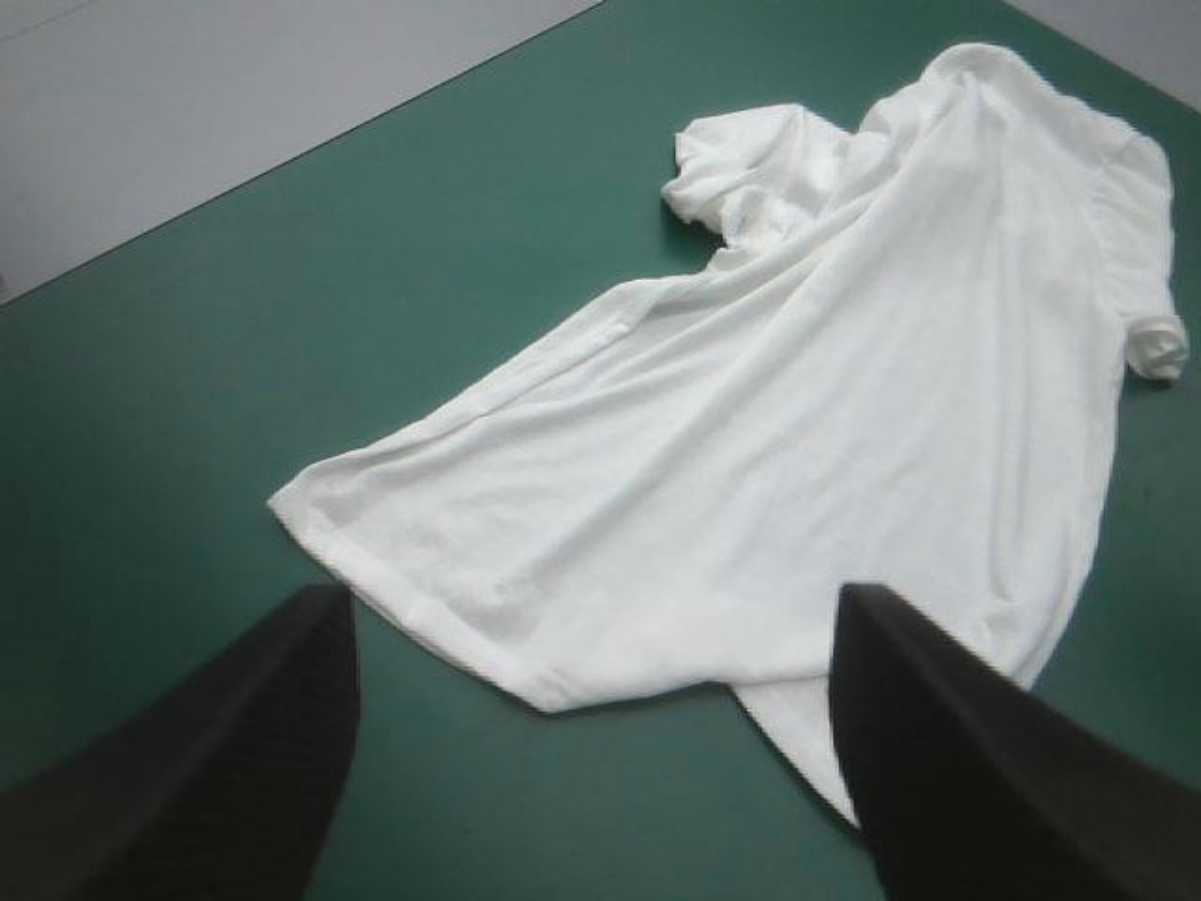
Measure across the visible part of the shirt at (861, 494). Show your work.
Real span ≈ 31.7 cm
Edges: (667, 276), (1031, 684)
Apparent span = √((1031 - 667)² + (684 - 276)²) = 547 px
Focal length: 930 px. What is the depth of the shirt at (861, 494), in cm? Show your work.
Depth = focal length · real span / apparent span = 930 · 31.7 / 547 = 53.9 cm
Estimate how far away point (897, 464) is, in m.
0.550
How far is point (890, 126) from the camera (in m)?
0.685
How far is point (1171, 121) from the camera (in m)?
0.720
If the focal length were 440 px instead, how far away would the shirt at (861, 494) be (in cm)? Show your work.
Depth = focal length · real span / apparent span = 440 · 31.7 / 547 = 25.5 cm
